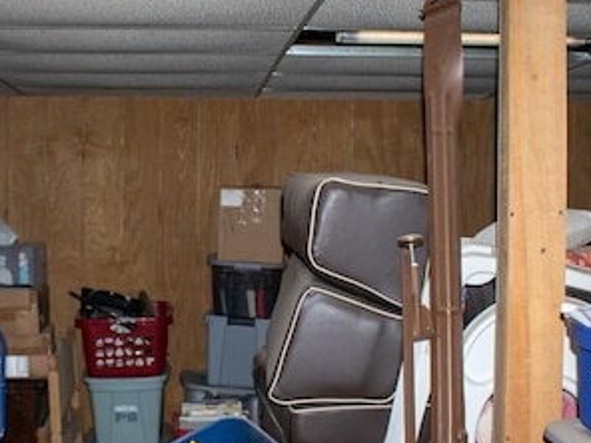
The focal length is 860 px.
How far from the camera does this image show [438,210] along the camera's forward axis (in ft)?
7.35

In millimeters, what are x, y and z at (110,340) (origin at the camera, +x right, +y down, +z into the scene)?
(-933, 600, 4274)

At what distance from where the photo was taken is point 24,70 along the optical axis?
3992 millimetres

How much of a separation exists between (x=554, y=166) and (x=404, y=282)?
46 cm

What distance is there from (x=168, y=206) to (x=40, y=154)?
79 cm

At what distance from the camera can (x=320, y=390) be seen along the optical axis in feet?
8.91

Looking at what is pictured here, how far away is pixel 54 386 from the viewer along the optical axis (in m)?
4.11

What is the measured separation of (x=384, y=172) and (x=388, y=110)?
1.19 ft

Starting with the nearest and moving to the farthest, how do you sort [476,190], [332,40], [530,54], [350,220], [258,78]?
[530,54] → [350,220] → [332,40] → [258,78] → [476,190]

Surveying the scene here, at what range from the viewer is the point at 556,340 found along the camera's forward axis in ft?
6.83

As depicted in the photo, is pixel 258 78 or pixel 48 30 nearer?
pixel 48 30

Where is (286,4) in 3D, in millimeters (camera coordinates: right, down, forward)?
(-31, -703, 2811)

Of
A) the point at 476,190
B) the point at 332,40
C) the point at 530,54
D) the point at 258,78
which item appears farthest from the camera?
the point at 476,190

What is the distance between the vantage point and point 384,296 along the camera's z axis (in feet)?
8.83

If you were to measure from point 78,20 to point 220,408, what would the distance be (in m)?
2.00

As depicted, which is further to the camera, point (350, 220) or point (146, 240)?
point (146, 240)

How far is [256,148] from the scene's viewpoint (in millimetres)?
5019

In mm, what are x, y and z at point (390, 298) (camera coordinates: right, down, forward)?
(294, 241, 2692)

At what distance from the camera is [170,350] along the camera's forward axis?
4.93 m

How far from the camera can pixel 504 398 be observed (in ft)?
6.83

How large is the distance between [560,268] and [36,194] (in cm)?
349

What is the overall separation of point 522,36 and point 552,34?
73 millimetres

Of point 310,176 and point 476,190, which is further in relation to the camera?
point 476,190
